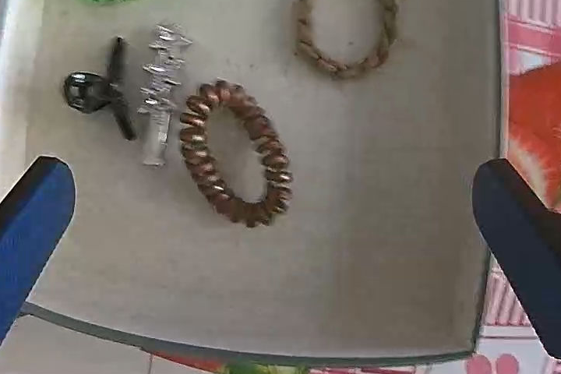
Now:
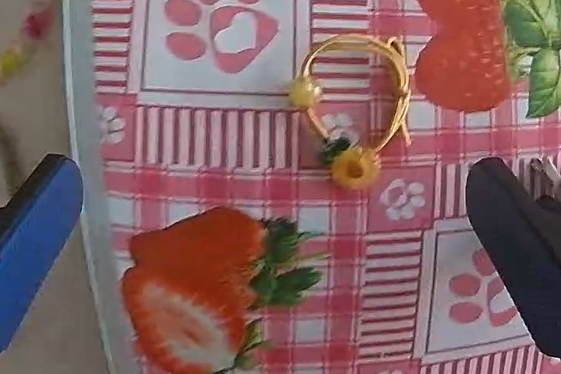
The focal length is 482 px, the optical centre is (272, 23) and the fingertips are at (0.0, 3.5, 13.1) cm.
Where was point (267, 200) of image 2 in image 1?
out of view
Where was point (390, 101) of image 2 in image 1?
out of view
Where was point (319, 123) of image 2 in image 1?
out of view
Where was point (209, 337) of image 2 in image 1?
[535, 187]
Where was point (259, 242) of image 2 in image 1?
out of view
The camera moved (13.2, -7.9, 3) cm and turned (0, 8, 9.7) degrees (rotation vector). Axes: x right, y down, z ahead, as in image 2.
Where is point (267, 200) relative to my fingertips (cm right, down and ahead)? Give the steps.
Match in image 1: out of view, so can't triangulate
Depth by eye ≈ 18.9 cm
Right of the camera ≈ -0.2 cm
Down from the camera ≈ 7.3 cm
From the fingertips = (right, down, depth) − fingertips = (-0.2, 7.3, 18.9) − (0.0, 3.5, 13.1) = (-0.2, 3.8, 5.8) cm
Between the fingers? no
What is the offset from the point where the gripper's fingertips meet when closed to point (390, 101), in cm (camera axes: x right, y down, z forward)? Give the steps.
Match in image 1: out of view, so can't triangulate
Depth by eye ≈ 20.0 cm
Right of the camera ≈ 5.0 cm
Down from the camera ≈ 3.4 cm
From the fingertips = (right, down, depth) − fingertips = (5.0, 3.4, 20.0) − (0.0, 3.5, 13.1) = (5.0, -0.1, 6.9) cm
Between the fingers? no
